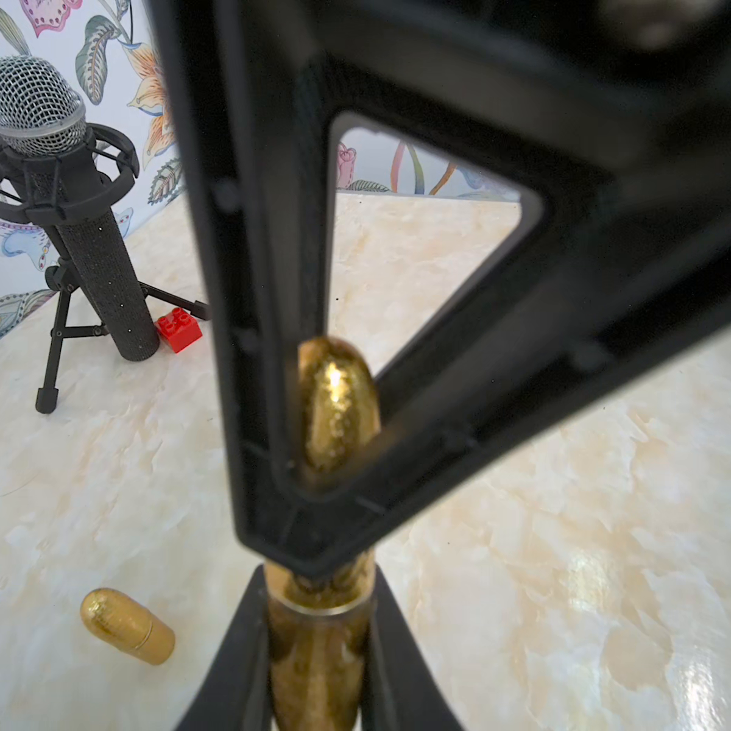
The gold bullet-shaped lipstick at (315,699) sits 2.3 cm from the gripper's fingertips.
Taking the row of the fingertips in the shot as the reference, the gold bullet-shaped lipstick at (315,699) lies below it.
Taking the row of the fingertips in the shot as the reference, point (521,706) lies below it.
